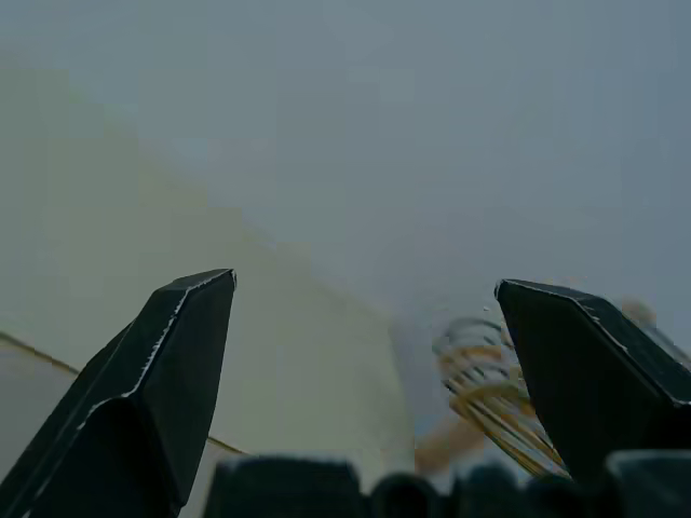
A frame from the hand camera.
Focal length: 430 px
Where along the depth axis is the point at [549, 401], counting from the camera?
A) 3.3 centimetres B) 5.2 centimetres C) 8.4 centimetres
C
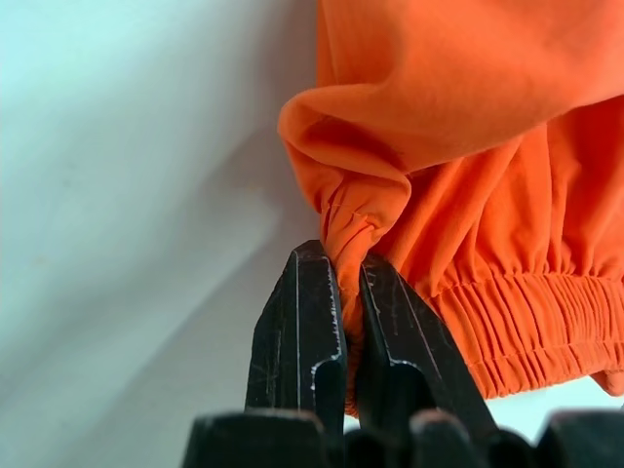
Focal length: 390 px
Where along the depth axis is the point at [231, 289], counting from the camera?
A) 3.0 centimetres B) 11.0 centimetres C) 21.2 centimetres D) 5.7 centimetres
B
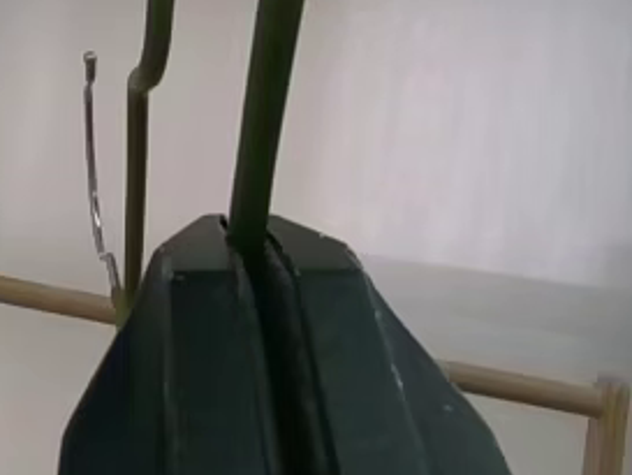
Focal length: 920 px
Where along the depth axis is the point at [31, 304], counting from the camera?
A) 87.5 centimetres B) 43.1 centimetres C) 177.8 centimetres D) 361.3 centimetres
A
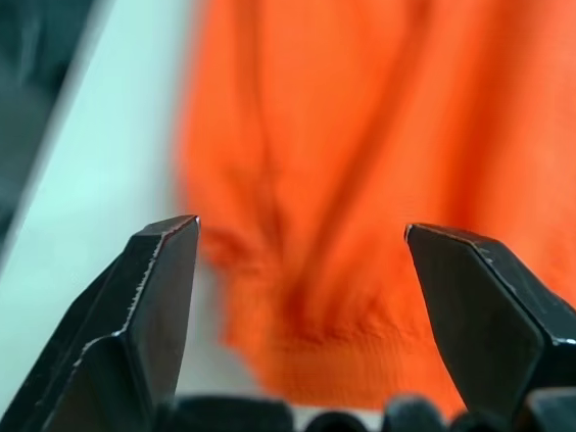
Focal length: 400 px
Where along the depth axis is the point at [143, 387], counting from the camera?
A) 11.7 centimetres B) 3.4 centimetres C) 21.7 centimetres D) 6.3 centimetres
D
